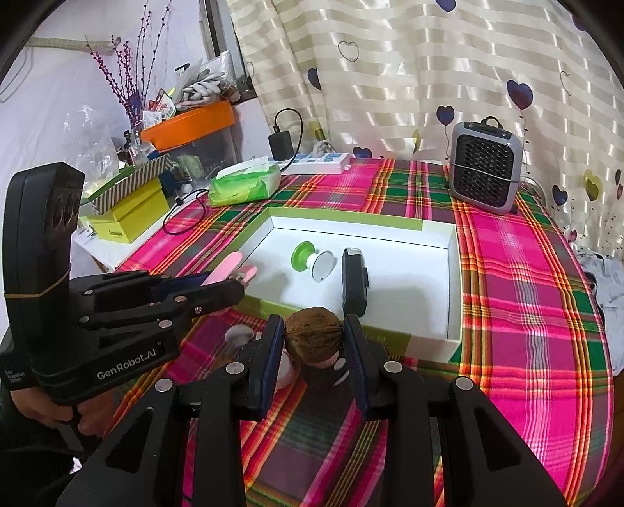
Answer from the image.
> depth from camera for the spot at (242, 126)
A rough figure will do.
62 centimeters
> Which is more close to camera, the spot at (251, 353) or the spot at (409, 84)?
The spot at (251, 353)
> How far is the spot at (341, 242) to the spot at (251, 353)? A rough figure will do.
22 centimeters
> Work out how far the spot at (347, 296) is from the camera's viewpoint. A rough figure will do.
20 centimeters
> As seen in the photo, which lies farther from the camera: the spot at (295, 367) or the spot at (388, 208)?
The spot at (388, 208)
